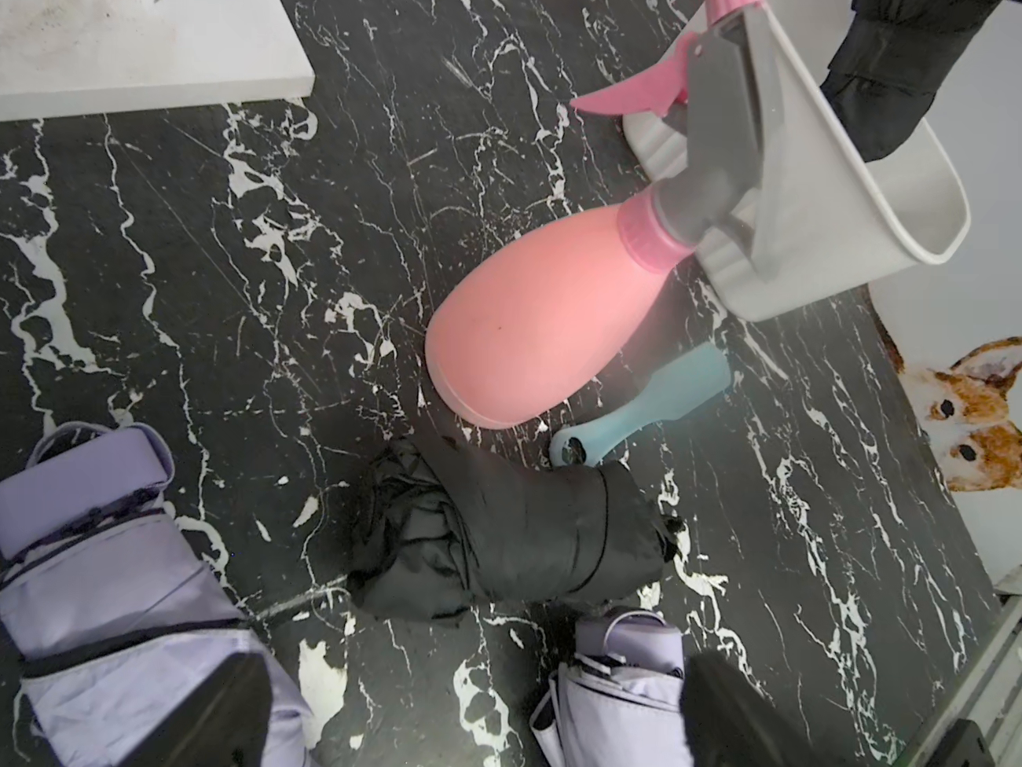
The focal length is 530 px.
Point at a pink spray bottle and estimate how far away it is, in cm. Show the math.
Location: (540, 317)
Opposite edges: (435, 388), (776, 68)
Size in the image = √((776 - 435)² + (388 - 68)²) = 468 px
Actual size ≈ 19.3 cm
Distance = focal length × actual size / size in the image = 530 × 19.3 / 468 = 21.9 cm
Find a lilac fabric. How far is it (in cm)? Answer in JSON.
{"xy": [608, 722], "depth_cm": 23.3}
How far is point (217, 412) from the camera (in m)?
0.241
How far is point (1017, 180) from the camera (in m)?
0.503
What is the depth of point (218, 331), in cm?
25.1
